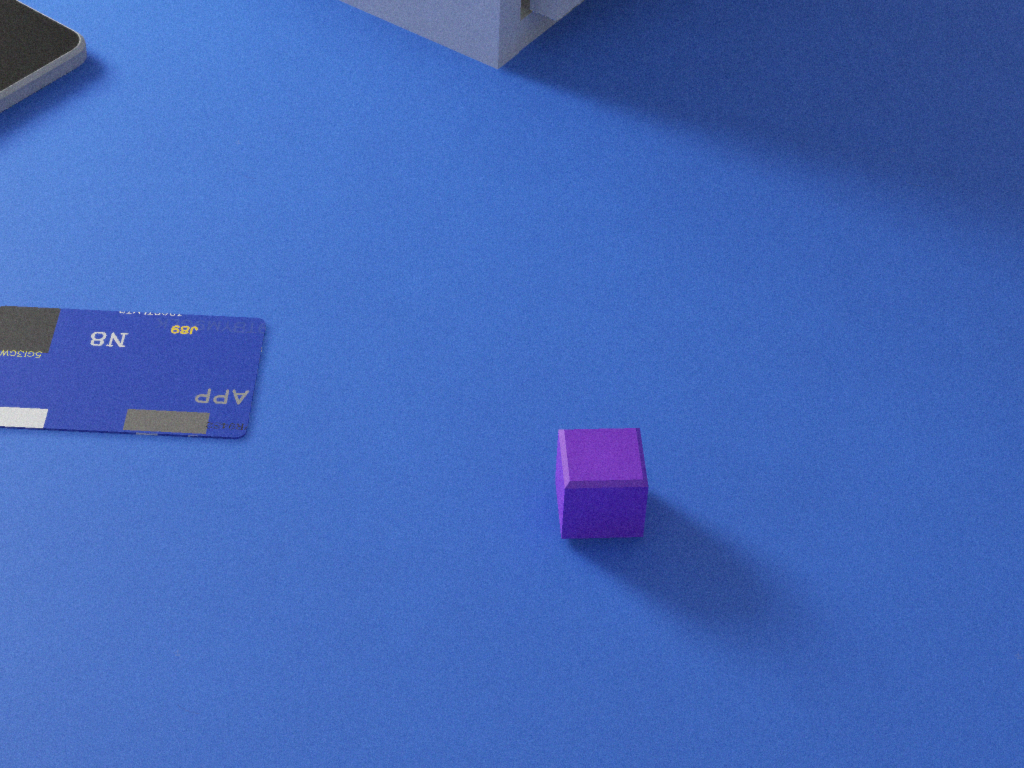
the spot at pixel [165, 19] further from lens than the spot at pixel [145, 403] Yes.
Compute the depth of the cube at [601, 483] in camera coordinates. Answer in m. About 0.602 m.
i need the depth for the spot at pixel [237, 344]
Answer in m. About 0.672 m.
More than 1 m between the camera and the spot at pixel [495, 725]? No.
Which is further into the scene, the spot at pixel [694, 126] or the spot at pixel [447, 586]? The spot at pixel [694, 126].
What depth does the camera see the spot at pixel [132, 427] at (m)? About 0.644 m.
